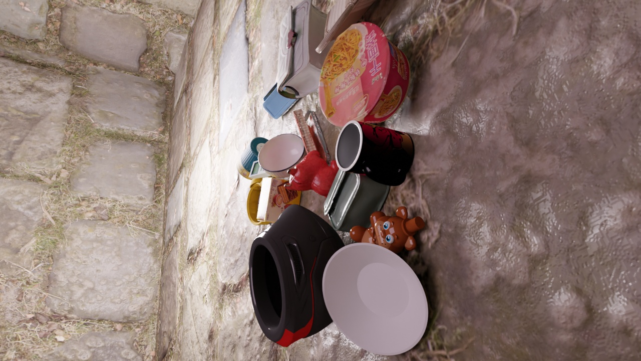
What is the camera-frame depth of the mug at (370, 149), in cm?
73.2
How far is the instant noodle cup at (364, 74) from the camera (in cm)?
79.9
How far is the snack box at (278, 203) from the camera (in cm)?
109.9
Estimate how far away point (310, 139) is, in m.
1.02
